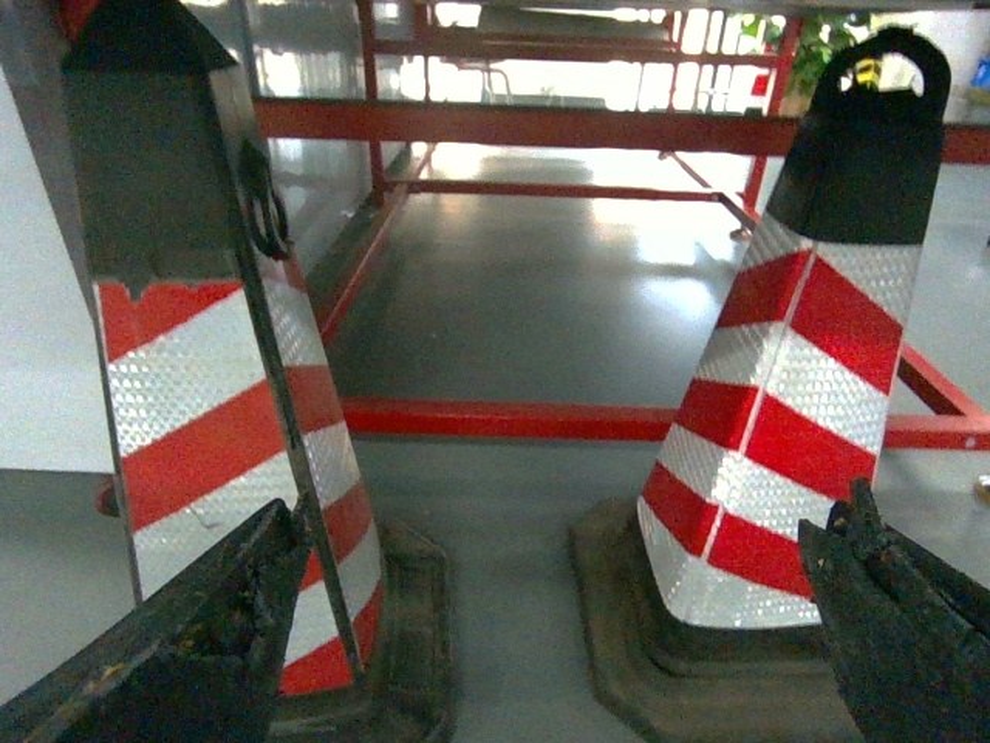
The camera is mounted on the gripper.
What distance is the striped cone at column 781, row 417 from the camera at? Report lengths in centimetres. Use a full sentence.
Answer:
From the viewpoint of this photo, the striped cone at column 781, row 417 is 55.9 cm away.
